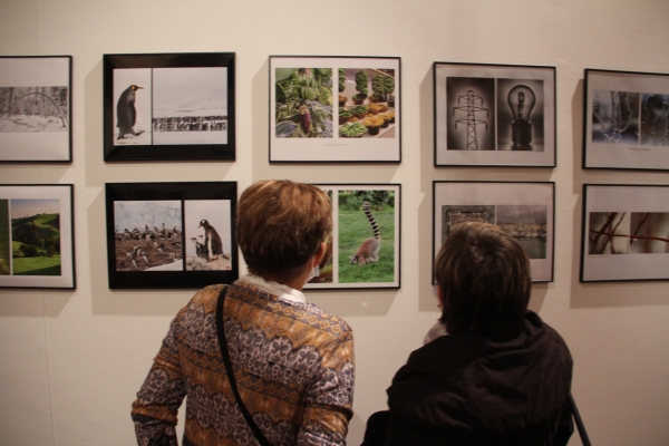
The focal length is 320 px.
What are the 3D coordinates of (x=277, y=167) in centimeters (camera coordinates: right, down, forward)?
(-23, -22, 125)

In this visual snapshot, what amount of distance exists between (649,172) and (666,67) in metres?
0.46

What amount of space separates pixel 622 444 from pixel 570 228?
0.98 m

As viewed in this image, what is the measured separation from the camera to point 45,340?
1.26 meters

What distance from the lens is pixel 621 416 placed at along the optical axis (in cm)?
138

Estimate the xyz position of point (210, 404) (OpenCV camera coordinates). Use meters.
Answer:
(-0.25, 0.36, 0.64)

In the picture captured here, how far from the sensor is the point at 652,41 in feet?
4.48

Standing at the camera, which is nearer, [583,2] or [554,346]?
[554,346]

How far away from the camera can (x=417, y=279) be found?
129 cm

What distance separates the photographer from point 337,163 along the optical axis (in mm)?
1253

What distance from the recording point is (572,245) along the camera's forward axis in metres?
1.34

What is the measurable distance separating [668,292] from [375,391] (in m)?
1.36

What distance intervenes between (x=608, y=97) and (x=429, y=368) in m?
1.45

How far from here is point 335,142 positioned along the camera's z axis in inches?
49.1

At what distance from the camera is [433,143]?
1.28 metres

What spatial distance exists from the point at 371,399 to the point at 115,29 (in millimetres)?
1780

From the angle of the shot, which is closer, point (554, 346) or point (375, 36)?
point (554, 346)

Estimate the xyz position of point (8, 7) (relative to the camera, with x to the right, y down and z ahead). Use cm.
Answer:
(-128, -85, 125)

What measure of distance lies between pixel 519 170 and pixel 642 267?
692 mm

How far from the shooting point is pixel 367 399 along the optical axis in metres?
1.28

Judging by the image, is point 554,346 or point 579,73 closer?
point 554,346
